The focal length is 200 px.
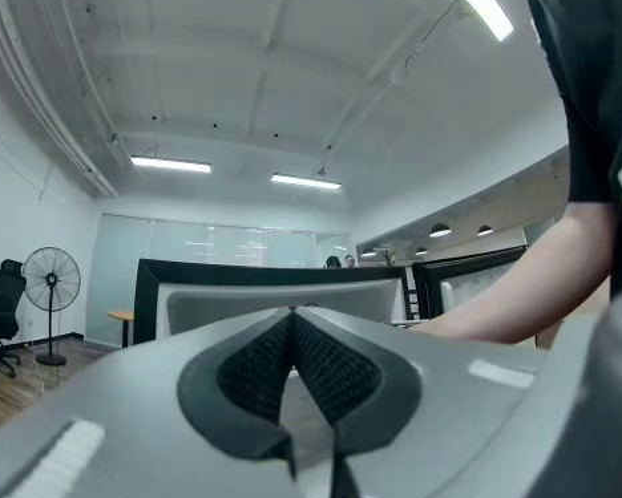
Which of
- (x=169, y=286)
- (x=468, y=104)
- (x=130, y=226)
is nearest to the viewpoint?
(x=169, y=286)

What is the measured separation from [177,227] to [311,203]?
3.31 m

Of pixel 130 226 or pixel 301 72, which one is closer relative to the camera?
pixel 301 72

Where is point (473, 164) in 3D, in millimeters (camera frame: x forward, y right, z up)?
(2755, 2859, 1354)

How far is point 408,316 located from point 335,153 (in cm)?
423.2

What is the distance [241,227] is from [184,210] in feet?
4.31

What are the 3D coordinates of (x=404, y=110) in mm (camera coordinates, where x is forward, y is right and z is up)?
(2854, 1710, 2374)

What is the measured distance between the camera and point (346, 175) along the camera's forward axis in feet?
15.61

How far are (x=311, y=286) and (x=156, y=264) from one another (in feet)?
0.62

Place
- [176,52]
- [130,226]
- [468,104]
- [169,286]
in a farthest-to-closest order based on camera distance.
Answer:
[130,226] > [468,104] > [176,52] > [169,286]

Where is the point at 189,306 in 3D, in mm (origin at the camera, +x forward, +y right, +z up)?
(200, -132, -67)

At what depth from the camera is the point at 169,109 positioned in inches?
94.22

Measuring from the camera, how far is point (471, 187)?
2.86 meters

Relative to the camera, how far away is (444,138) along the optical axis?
3130mm

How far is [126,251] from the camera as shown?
10.082 ft

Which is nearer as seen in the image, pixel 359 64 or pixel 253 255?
pixel 359 64

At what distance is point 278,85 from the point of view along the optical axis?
235.0cm

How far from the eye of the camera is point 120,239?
9.976ft

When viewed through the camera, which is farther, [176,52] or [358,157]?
[358,157]

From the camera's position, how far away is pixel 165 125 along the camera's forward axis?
2710 mm

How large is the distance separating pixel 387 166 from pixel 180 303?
5114 millimetres

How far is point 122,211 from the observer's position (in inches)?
123.56

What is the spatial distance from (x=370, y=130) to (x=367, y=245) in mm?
2991
